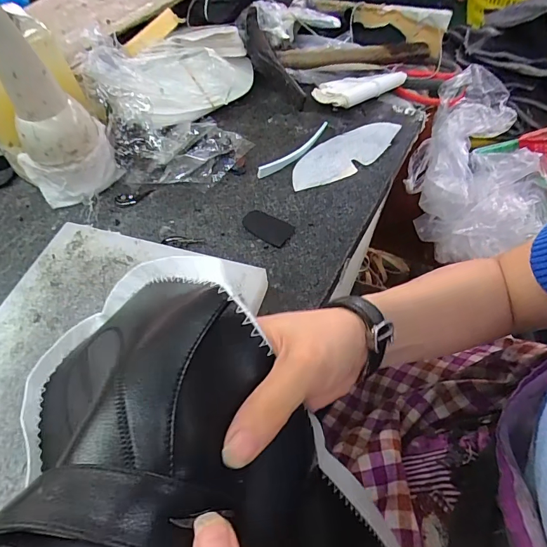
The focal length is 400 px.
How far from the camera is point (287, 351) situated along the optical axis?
193mm

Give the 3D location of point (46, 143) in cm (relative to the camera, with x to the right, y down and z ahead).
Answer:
(-20.9, -12.0, 36.8)

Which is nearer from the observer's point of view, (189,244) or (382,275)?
(189,244)

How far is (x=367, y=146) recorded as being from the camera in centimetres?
44.0

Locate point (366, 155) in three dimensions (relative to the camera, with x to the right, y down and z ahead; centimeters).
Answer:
(10.1, -12.9, 43.4)

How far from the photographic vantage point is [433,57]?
0.561m

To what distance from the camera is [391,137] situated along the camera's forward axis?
0.448 metres

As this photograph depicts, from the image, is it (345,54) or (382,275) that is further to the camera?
(382,275)

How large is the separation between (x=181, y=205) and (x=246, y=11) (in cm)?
28.8

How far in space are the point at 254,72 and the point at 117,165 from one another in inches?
8.41

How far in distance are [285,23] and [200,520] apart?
0.570m

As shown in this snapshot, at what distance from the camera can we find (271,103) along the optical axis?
0.504 metres

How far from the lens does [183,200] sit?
1.359ft

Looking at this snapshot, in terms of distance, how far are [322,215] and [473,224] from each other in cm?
22.6

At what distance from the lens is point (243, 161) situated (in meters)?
0.428

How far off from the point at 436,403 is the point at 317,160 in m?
0.290

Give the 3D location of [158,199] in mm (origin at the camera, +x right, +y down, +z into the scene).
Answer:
(-119, -77, 415)

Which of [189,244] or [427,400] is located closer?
[189,244]

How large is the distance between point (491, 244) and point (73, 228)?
0.502 m

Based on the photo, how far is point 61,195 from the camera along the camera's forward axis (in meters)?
0.413

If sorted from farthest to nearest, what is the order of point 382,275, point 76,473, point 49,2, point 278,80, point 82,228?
point 382,275, point 49,2, point 278,80, point 82,228, point 76,473

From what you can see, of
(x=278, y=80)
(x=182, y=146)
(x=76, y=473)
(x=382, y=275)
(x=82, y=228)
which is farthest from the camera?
(x=382, y=275)

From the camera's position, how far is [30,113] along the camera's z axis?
0.352 meters
